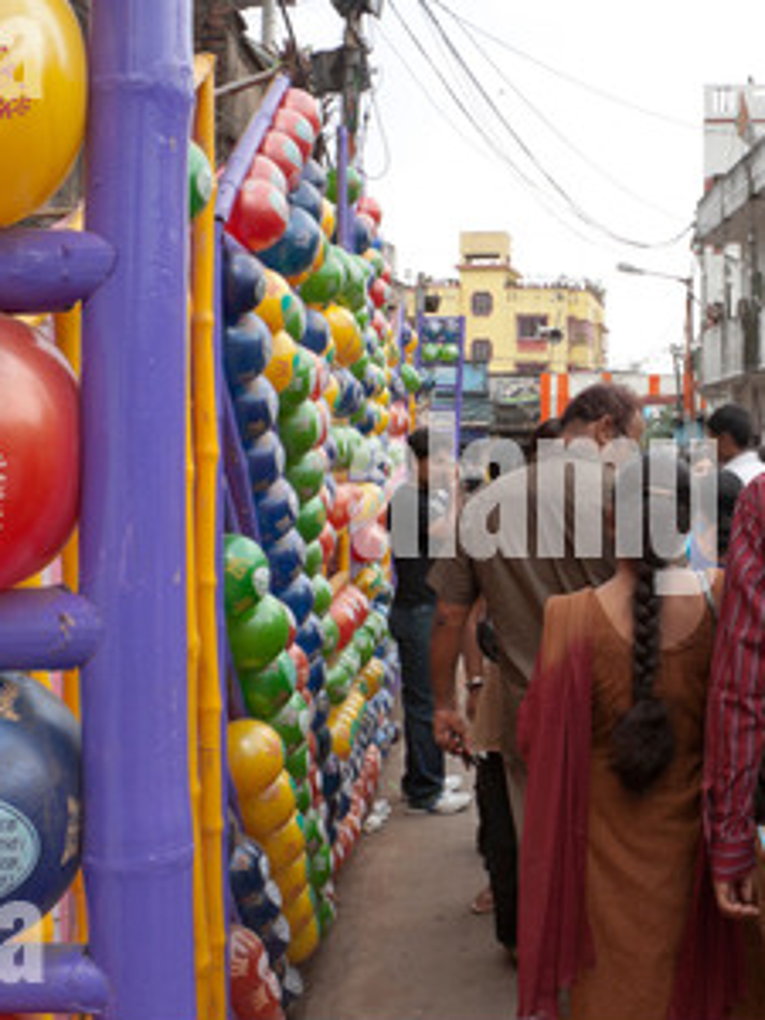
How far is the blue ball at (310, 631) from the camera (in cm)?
406.6
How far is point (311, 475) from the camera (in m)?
4.035
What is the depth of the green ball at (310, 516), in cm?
414.1
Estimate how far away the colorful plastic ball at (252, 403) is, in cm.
323.9
